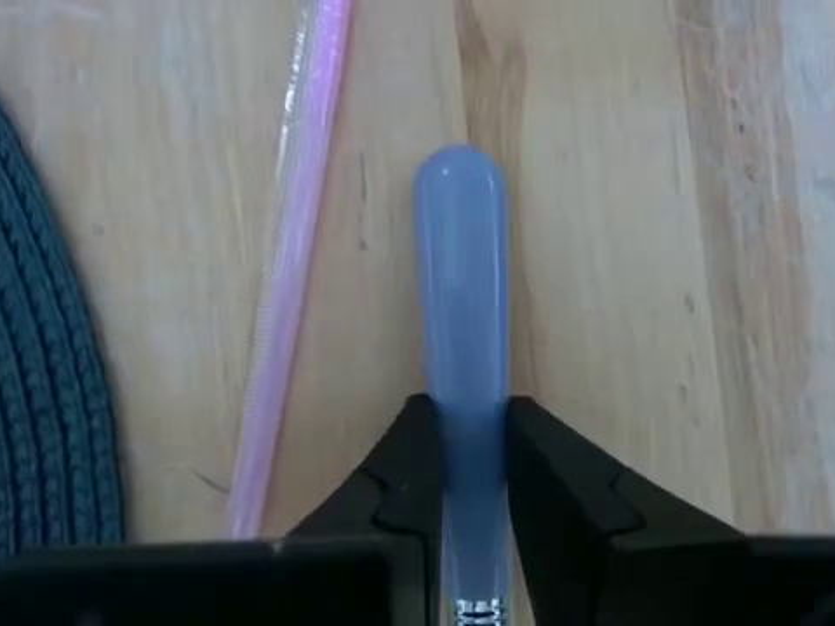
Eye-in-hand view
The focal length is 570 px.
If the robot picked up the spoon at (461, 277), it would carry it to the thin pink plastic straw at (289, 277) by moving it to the left in the frame.
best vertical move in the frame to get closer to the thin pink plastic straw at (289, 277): up
